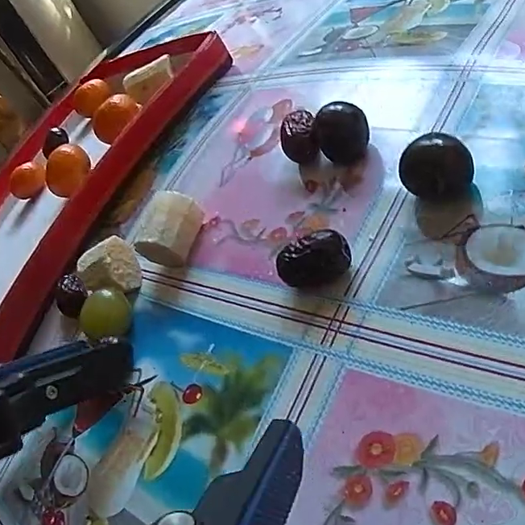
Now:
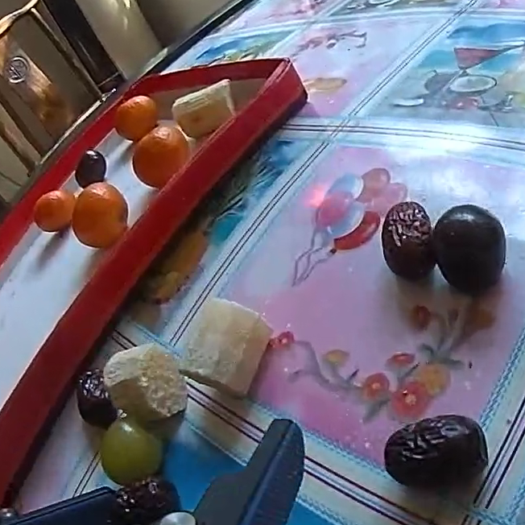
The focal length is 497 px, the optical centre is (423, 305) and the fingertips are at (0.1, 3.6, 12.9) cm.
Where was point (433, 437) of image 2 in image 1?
[307, 240]
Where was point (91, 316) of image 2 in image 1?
[65, 237]
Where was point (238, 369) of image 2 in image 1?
[177, 237]
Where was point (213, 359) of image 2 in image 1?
[159, 230]
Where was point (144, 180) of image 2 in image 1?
[102, 139]
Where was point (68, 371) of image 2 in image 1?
[45, 288]
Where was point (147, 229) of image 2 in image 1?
[107, 170]
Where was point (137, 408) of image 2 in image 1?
[103, 281]
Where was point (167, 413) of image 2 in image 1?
[126, 287]
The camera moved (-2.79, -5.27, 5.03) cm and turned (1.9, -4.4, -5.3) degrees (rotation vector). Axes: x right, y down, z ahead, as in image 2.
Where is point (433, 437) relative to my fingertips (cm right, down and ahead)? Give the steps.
Same point in image 1: (307, 240)
Lens distortion: small
With the camera's turn undone = (307, 240) rotated by (-1.9, 4.4, 5.3) degrees = (353, 249)
Parallax in y = 249 - 437 = -188 px
Pixels from centre = 249 - 305 = -56 px
Depth = (focal length * move down - pixels from centre * move ahead) / parallax = (497 * (-5.27) - (-56) * 5.03) / (-188) = (-2619.19 - (-281.68)) / (-188) = -2337.51 / (-188) = 12.4 cm
Right of the camera = (x - centre x) * depth / focal length = (433 - 423) * 12.4 / 497 = 0.2 cm
Down from the camera = (y - centre y) * depth / focal length = (437 - 305) * 12.4 / 497 = 3.3 cm
From the fingertips = (right, down, depth) - fingertips = (0.2, 3.3, 12.4) - (0.1, 3.6, 12.9) = (0.1, -0.3, -0.5) cm
Between the fingers? yes
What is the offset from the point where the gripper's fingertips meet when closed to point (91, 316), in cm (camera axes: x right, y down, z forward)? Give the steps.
Same point in image 1: (65, 237)
Lens distortion: too large to triangulate
Depth by eye ≈ 18.8 cm
Right of the camera ≈ -15.0 cm
Down from the camera ≈ 0.5 cm
From the fingertips = (right, down, depth) - fingertips = (-15.0, 0.5, 18.8) - (0.1, 3.6, 12.9) = (-15.1, -3.1, 5.9) cm
Between the fingers? no
